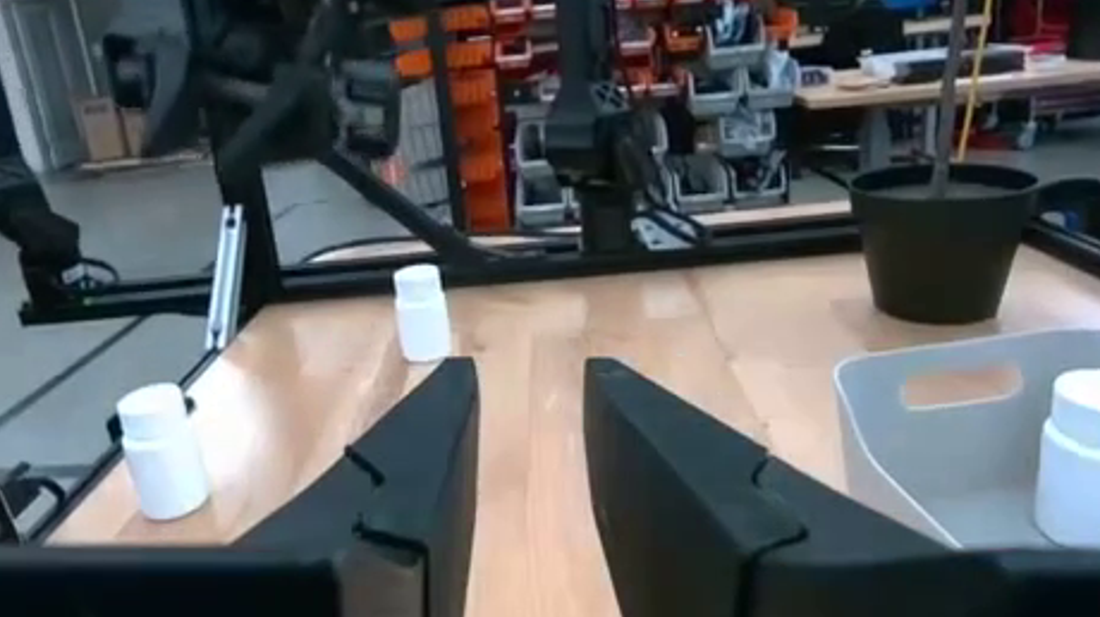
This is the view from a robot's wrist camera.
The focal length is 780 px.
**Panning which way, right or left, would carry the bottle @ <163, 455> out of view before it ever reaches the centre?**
right

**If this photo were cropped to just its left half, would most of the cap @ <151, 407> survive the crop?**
yes

